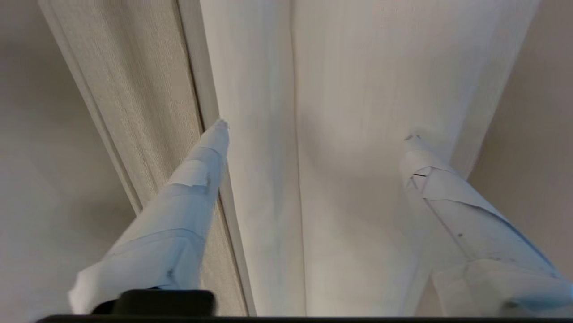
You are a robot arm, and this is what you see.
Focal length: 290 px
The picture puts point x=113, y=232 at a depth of 0.711 m.
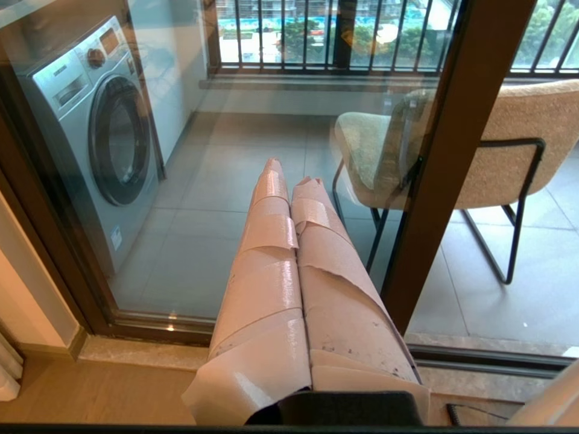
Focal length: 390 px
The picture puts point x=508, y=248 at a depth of 1.663 m.
